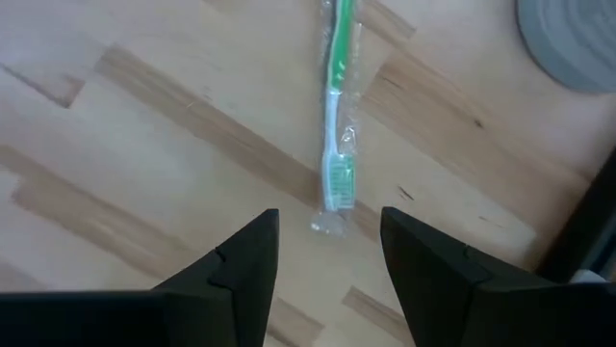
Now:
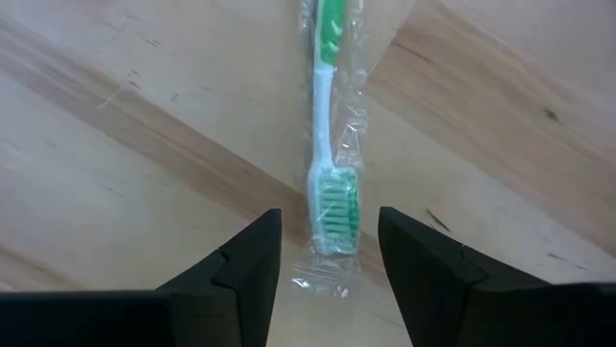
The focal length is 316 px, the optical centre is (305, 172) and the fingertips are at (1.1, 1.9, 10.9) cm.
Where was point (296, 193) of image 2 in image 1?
[311, 170]
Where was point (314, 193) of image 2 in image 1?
[325, 169]
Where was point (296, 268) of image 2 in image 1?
[313, 218]
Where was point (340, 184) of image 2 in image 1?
[342, 164]
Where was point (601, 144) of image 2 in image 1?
[511, 144]
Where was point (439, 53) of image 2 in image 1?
[406, 83]
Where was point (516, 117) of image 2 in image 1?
[456, 125]
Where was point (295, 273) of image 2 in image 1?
[311, 221]
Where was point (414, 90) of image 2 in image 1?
[390, 105]
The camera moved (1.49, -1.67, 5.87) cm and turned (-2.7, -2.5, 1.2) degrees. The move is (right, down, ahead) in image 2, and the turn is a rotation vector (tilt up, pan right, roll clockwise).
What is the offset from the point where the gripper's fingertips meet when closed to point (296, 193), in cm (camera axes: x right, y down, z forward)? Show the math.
Match in image 1: (311, 170)
Lens distortion: small
With the camera's turn undone = (311, 170) rotated by (2.7, 2.5, -1.2) degrees = (325, 155)
Shift in y = 155 − 193 = -38 px
Pixels from centre = 155 − 172 = -17 px
Depth = (focal length × move down − pixels from centre × move ahead) ÷ shift = (316 × (-1.67) − (-17) × 5.87) ÷ (-38) = (-527.72 − (-99.79)) ÷ (-38) = -427.93 ÷ (-38) = 11.3 cm
Right of the camera = (x − centre x) × depth ÷ focal length = (296 − 305) × 11.3 ÷ 316 = -0.3 cm
Down from the camera = (y − centre y) × depth ÷ focal length = (193 − 172) × 11.3 ÷ 316 = 0.8 cm
From the fingertips = (right, down, depth) − fingertips = (-0.3, 0.8, 11.3) − (1.1, 1.9, 10.9) = (-1.4, -1.1, 0.4) cm
Between the fingers? maybe
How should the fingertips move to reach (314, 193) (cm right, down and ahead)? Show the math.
Match in image 1: (325, 169)
Lens distortion: small
With the camera's turn undone = (325, 169) rotated by (2.7, 2.5, -1.2) degrees = (339, 153)
Shift in y = 153 − 193 = -40 px
Pixels from centre = 153 − 172 = -19 px
Depth = (focal length × move down − pixels from centre × move ahead) ÷ shift = (316 × (-1.67) − (-19) × 5.87) ÷ (-40) = (-527.72 − (-111.53)) ÷ (-40) = -416.19 ÷ (-40) = 10.4 cm
Right of the camera = (x − centre x) × depth ÷ focal length = (314 − 305) × 10.4 ÷ 316 = 0.3 cm
Down from the camera = (y − centre y) × depth ÷ focal length = (193 − 172) × 10.4 ÷ 316 = 0.7 cm
From the fingertips = (right, down, depth) − fingertips = (0.3, 0.7, 10.4) − (1.1, 1.9, 10.9) = (-0.8, -1.2, -0.5) cm
Between the fingers? maybe
